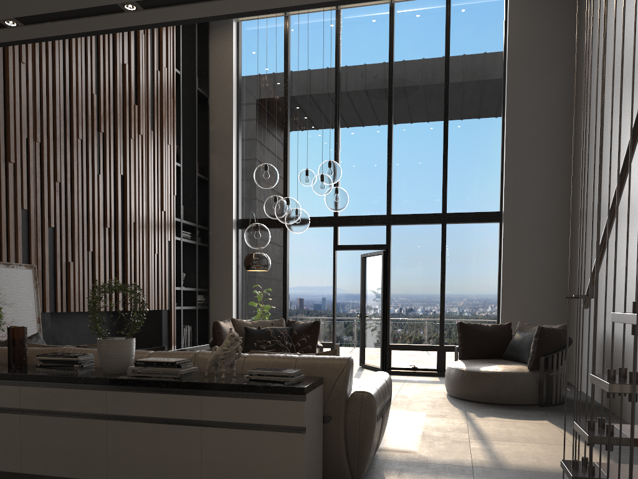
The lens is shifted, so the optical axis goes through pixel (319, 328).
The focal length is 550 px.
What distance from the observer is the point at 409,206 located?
864cm

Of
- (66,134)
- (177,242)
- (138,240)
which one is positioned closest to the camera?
(66,134)

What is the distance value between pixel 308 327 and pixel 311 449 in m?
4.31

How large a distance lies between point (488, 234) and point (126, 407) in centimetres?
676

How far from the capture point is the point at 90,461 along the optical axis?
3088 mm

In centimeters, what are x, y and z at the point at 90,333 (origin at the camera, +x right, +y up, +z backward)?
(-280, -6, -668)

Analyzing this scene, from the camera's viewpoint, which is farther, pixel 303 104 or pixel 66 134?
pixel 303 104

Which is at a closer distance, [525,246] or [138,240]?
[138,240]

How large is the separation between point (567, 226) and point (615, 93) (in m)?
2.29

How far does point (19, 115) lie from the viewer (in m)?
4.91

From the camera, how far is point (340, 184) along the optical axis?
8.89 metres

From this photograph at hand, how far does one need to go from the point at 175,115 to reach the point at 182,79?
1.41 m

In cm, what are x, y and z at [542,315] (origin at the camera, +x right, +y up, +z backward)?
(327, 18, -799)

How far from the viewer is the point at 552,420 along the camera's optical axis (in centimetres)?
530

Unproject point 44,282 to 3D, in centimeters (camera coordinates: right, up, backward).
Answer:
(-266, 45, -528)

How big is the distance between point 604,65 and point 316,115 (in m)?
7.31

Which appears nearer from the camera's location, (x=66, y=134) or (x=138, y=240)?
(x=66, y=134)

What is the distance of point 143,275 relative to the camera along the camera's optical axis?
6.95 metres

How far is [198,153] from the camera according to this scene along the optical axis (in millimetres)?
9123

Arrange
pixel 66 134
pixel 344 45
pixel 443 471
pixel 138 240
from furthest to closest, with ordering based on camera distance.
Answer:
pixel 344 45 → pixel 138 240 → pixel 66 134 → pixel 443 471

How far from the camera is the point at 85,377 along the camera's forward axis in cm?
306

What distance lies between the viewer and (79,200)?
18.8 ft

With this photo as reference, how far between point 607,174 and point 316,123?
4618 millimetres
